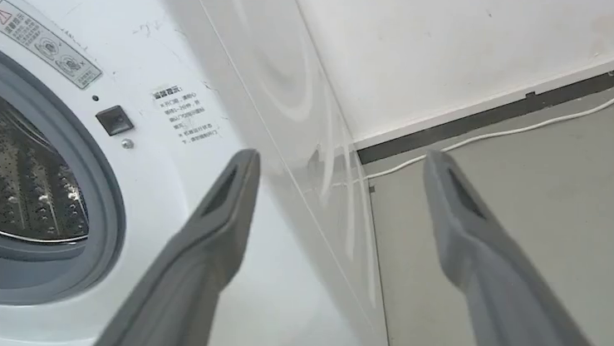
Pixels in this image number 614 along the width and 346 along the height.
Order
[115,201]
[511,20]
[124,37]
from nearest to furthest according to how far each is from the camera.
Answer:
[124,37], [115,201], [511,20]

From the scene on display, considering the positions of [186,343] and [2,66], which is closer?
[186,343]

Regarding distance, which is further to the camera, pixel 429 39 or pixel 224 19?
pixel 429 39

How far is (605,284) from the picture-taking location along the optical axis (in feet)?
1.793

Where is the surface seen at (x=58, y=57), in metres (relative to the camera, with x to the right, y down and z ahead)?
(-0.185, -0.086, 0.303)

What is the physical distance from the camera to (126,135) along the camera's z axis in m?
0.340

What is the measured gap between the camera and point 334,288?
0.425m

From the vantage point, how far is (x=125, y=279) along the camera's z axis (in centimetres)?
45.1

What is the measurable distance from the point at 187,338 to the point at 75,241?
21.54 inches

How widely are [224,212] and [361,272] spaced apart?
501mm

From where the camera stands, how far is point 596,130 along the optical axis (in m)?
0.750

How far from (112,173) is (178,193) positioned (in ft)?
0.197

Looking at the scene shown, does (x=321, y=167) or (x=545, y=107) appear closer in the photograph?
(x=321, y=167)

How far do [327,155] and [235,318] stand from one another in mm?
253

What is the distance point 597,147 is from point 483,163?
20.6 cm

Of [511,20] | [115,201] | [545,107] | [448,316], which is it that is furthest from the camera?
[545,107]

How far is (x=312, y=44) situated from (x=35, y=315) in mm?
605

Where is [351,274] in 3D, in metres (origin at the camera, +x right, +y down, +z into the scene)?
(0.055, 0.123, 0.510)

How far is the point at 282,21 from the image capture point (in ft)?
1.842

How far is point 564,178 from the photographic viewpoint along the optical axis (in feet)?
2.310

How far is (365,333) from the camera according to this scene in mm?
479

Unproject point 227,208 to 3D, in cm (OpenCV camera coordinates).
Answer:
(-1.7, 0.7, 8.9)

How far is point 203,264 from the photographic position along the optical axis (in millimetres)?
78
